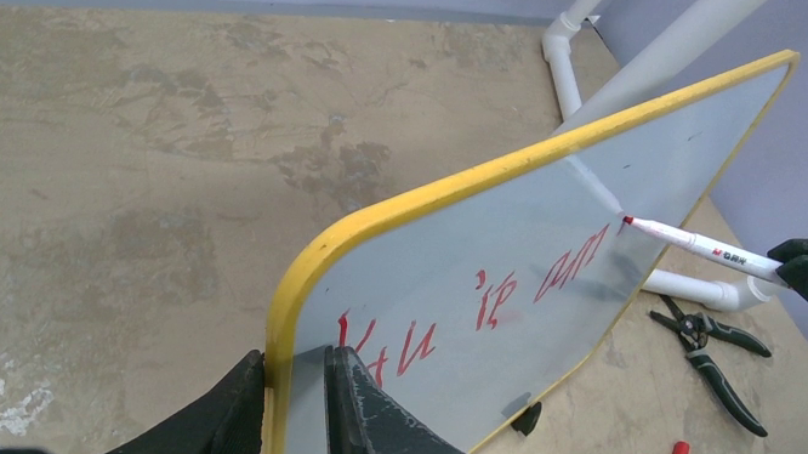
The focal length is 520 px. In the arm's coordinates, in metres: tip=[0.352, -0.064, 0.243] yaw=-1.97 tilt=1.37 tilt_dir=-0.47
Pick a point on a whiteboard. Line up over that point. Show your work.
Whiteboard: at (474, 281)
Going straight down, the gripper lands at: (303, 355)
Offset right in the image ≈ 0.066 m
Offset up in the image ≈ 0.039 m
Image right, in the arm's axes = (cos(yaw), sin(yaw)) = (cos(-1.97), sin(-1.97)) = (-0.389, -0.921)
Image up, in the arm's axes = (-sin(yaw), cos(yaw)) = (0.921, -0.389)
Move = offset right × image right + offset up × image up = 0.066 × (-0.389, -0.921) + 0.039 × (0.921, -0.389) = (0.010, -0.076) m
Target = tip + move = (0.352, -0.064) + (0.010, -0.076) = (0.362, -0.140) m
Distance to move = √(0.010² + (-0.076)²) = 0.077 m
Lined up to begin with (within 0.02 m)? 0.077 ≥ 0.02, so no
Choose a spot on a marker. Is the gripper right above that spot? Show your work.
Marker: at (703, 247)
Going straight down, the gripper lands at: (303, 355)
Offset right in the image ≈ 0.208 m
Offset up in the image ≈ 0.086 m
Image right, in the arm's axes = (cos(yaw), sin(yaw)) = (cos(-1.97), sin(-1.97)) = (-0.389, -0.921)
Image up, in the arm's axes = (-sin(yaw), cos(yaw)) = (0.921, -0.389)
Move = offset right × image right + offset up × image up = 0.208 × (-0.389, -0.921) + 0.086 × (0.921, -0.389) = (-0.002, -0.225) m
Target = tip + move = (0.352, -0.064) + (-0.002, -0.225) = (0.350, -0.289) m
Distance to move = √((-0.002)² + (-0.225)²) = 0.225 m
Lined up (within 0.02 m)? 0.225 ≥ 0.02, so no
